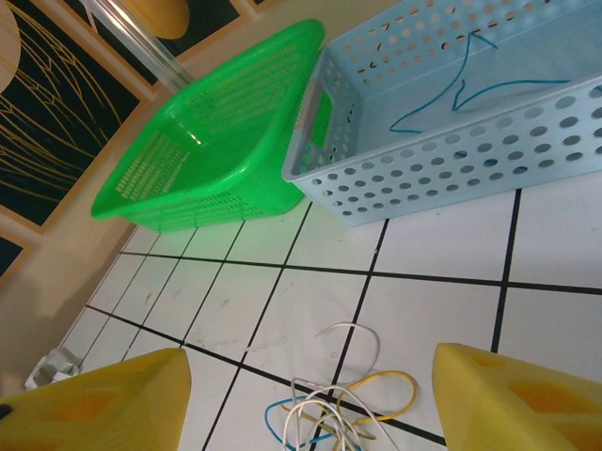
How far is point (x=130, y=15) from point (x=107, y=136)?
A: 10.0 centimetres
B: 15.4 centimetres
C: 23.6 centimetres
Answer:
C
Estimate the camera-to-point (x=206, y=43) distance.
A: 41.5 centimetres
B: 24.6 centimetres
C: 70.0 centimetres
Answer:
C
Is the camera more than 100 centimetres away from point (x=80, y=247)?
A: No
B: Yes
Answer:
A
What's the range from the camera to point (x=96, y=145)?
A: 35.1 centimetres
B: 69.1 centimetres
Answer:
B
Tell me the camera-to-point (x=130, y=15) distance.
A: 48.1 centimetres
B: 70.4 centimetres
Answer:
B
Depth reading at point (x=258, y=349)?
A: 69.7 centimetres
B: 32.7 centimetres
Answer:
B
